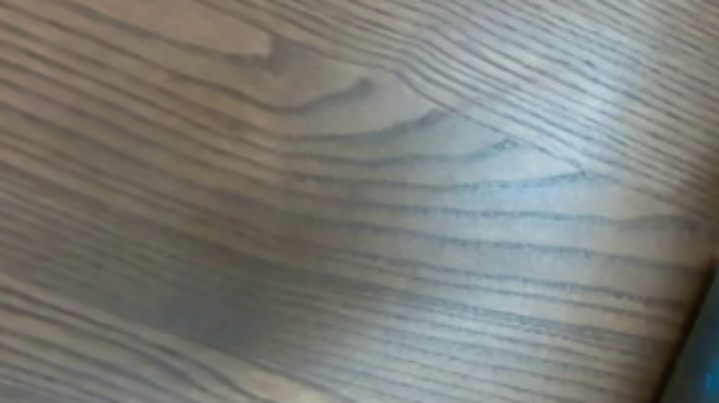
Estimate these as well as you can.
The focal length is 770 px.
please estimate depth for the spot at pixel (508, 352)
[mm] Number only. 312
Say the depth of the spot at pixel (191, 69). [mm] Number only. 301
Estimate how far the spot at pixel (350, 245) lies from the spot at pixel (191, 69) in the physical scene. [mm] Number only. 89
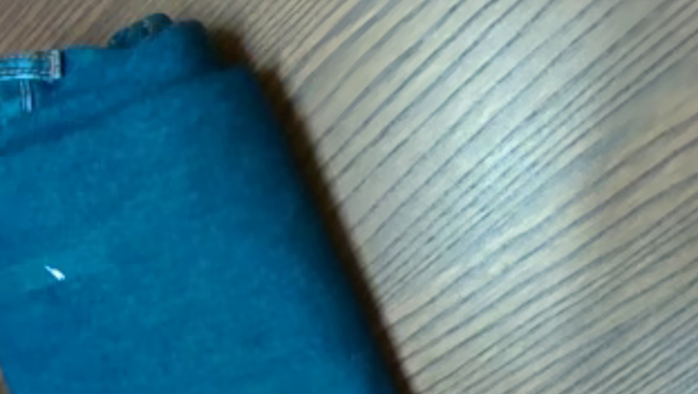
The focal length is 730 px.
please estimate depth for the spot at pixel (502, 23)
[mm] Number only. 318
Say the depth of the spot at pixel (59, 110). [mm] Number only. 328
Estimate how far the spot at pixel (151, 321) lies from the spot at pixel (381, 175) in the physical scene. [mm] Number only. 123
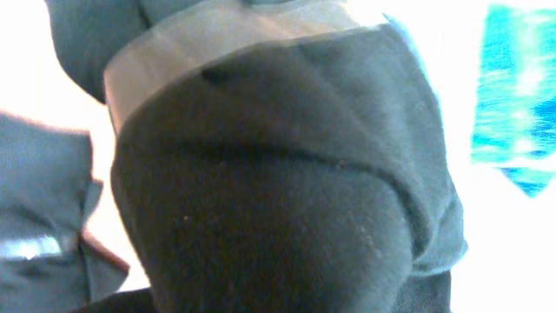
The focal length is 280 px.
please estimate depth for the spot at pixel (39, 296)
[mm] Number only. 203
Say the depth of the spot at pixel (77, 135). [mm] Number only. 229
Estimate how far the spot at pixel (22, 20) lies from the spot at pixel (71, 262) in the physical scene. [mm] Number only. 192
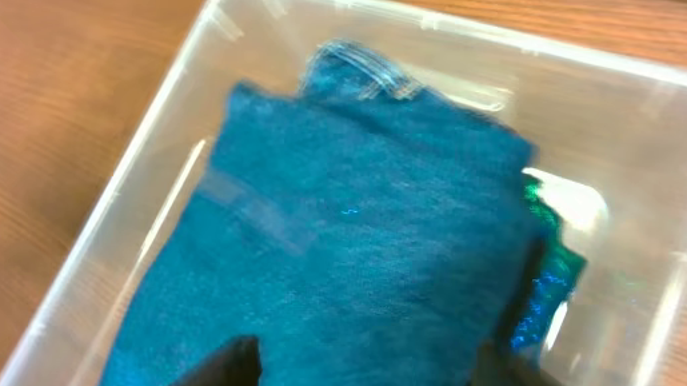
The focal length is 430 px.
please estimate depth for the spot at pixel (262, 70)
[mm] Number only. 303
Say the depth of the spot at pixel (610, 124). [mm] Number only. 209
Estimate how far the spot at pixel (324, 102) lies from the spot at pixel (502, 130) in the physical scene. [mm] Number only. 83
